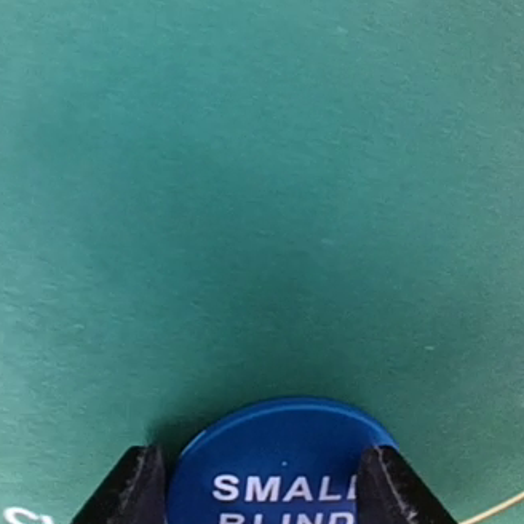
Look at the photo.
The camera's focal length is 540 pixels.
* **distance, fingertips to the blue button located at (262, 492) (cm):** 0.3
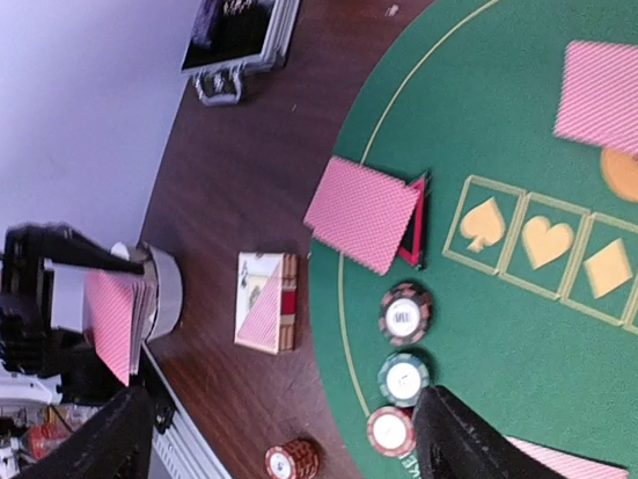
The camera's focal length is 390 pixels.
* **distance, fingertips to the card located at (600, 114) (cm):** 24.0
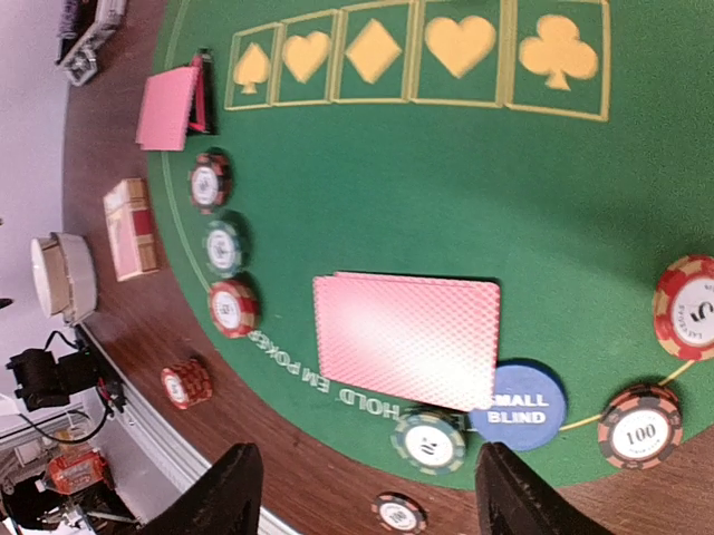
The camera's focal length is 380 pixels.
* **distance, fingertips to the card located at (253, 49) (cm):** 24.0
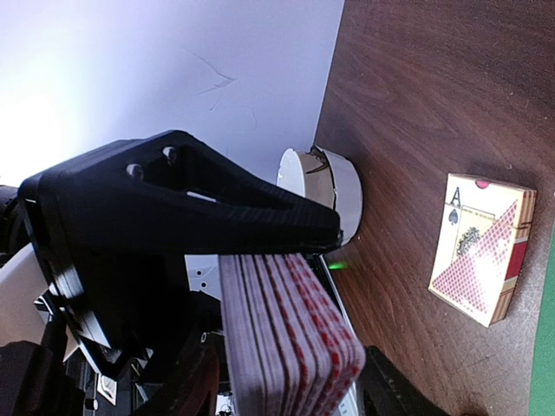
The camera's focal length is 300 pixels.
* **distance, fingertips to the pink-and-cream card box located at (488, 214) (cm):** 15.0
